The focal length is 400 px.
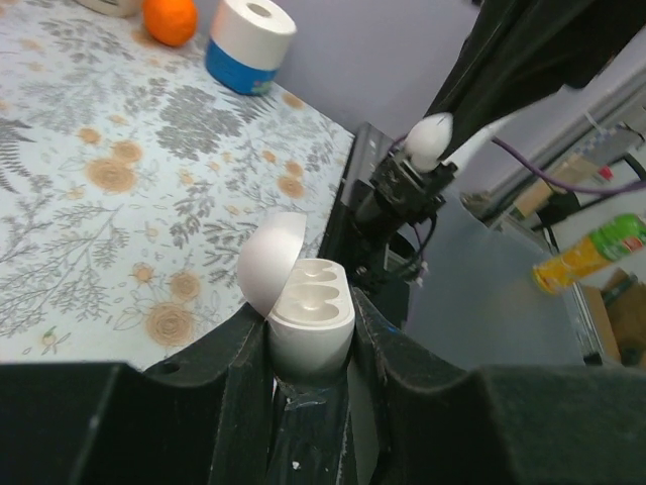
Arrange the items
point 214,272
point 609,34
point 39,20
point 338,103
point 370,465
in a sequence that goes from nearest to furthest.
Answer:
point 370,465 < point 609,34 < point 214,272 < point 39,20 < point 338,103

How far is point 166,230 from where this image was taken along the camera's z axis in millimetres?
394

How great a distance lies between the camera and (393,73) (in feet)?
2.256

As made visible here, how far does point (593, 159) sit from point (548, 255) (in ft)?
0.882

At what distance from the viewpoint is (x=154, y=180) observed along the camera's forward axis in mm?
424

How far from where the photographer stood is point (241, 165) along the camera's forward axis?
510mm

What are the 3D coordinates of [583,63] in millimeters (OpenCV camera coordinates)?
(120, -82, 175)

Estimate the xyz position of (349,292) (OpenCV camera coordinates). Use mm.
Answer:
(11, 14, 121)

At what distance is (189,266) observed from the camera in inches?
15.12

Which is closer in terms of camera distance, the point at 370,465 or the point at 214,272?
the point at 370,465

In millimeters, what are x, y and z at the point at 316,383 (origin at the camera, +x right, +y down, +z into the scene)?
(0, 36, 105)

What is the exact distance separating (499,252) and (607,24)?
2.088 feet

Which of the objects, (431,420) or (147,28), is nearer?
(431,420)

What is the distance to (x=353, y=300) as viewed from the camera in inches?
4.89

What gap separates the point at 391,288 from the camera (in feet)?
1.698

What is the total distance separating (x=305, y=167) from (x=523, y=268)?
477 millimetres

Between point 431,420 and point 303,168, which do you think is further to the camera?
point 303,168

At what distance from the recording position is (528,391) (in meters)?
0.033

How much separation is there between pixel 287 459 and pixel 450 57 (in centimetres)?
64.0

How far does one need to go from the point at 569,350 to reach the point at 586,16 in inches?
26.05

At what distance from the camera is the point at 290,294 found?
112 millimetres

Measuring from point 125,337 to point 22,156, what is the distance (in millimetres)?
202

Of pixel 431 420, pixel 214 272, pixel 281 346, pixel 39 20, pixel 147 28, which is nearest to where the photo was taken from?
pixel 431 420
